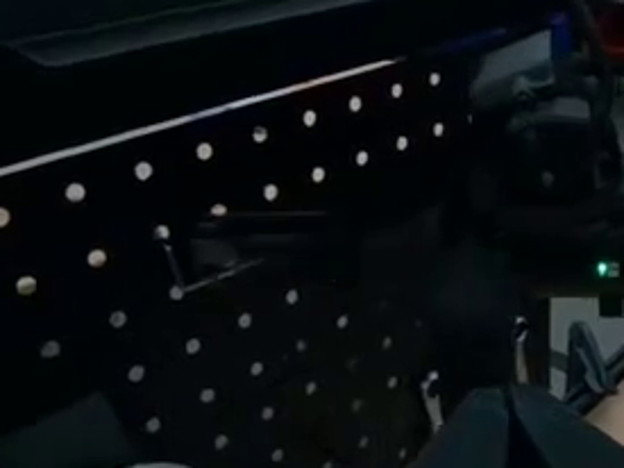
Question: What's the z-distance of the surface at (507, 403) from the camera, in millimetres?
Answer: About 95 mm

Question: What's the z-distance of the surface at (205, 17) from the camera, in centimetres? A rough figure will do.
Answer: About 47 cm

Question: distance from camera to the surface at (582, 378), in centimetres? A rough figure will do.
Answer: About 67 cm

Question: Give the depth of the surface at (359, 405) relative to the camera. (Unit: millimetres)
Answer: About 485 mm

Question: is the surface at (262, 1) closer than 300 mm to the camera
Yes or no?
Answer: No

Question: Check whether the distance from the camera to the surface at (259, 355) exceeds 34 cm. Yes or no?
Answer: Yes

